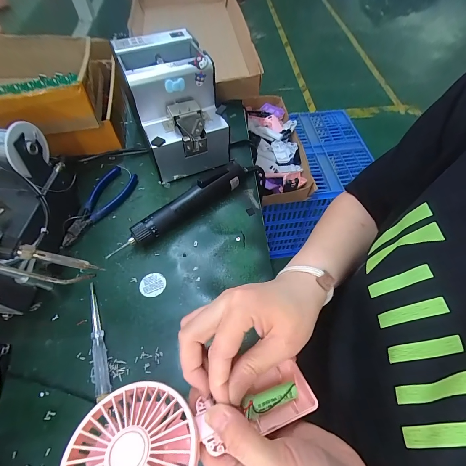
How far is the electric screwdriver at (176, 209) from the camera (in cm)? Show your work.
Edges: (106, 256), (264, 175)
Real span across the view ≈ 27.2 cm
Span in pixels = √((264 - 106)² + (256 - 175)²) = 178 px
Focal length ≈ 260 px
Distance from the camera = focal length · real span / span in pixels = 260 · 27.2 / 178 = 39.7 cm
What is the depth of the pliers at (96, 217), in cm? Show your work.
Edges: (62, 247), (135, 173)
Real span across the view ≈ 16.3 cm
Span in pixels = √((135 - 62)² + (247 - 173)²) = 104 px
Distance from the camera = focal length · real span / span in pixels = 260 · 16.3 / 104 = 40.8 cm
